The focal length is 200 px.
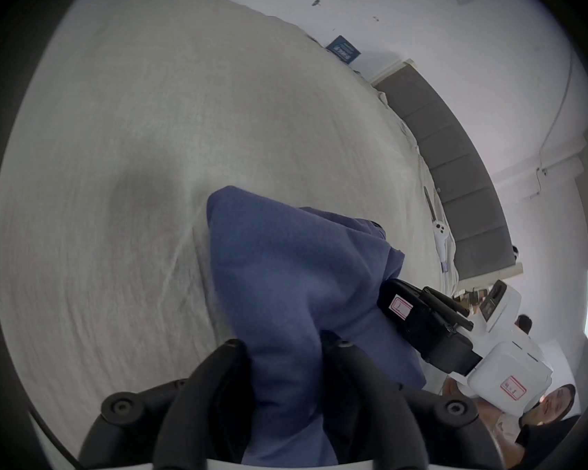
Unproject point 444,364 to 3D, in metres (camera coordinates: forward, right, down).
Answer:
(0.109, 0.130, 0.107)

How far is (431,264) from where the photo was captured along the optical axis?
43.4 cm

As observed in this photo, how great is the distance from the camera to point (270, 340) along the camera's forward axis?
82mm

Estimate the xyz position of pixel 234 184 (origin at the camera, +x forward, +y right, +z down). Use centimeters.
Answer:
(12.5, -4.0, -3.4)

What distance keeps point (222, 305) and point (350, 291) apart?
8.4cm

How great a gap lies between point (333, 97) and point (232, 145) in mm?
297

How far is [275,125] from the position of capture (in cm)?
17.4

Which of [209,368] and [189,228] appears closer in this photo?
[209,368]

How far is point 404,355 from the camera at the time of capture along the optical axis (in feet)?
0.445

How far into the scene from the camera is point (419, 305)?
0.143 meters

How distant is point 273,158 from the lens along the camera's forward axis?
0.158 m

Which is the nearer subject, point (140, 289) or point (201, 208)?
point (140, 289)

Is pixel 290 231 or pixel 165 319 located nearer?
pixel 165 319

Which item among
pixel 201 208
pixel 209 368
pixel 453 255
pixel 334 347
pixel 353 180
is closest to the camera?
pixel 209 368

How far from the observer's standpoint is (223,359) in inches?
2.72

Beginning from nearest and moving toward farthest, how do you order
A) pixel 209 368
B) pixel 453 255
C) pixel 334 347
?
1. pixel 209 368
2. pixel 334 347
3. pixel 453 255

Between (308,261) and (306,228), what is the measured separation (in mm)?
19

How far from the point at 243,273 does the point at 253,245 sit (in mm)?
15

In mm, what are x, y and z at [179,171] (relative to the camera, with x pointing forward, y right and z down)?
(101, -68, -39)

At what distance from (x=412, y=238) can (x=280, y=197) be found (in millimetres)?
322

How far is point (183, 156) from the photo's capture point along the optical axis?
0.105 meters

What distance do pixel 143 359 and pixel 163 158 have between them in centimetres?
11.0

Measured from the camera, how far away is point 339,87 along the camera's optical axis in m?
0.371
